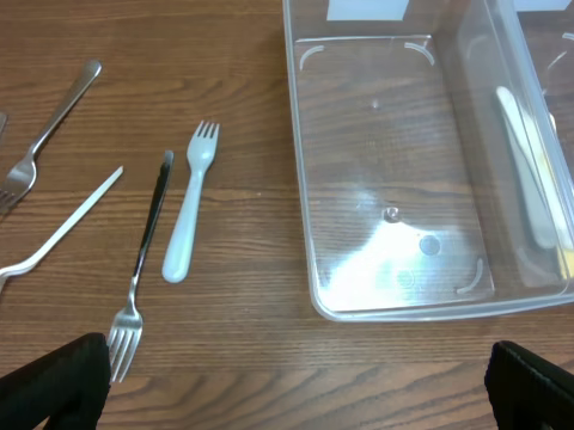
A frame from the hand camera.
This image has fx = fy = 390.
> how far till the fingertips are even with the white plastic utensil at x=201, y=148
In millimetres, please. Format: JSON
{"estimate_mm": 283}
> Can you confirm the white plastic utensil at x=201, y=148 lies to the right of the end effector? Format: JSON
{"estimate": false}
